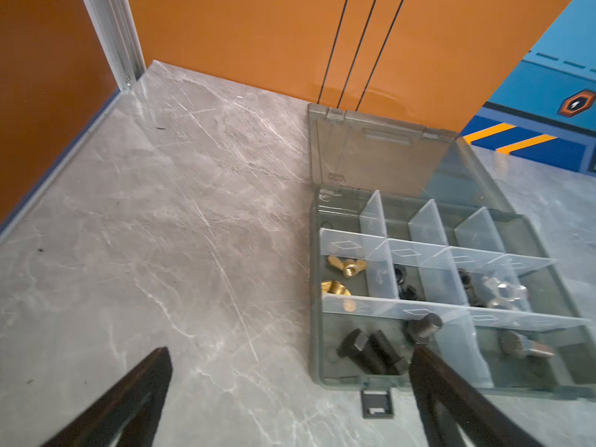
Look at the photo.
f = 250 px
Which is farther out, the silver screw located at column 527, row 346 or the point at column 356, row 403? The silver screw located at column 527, row 346
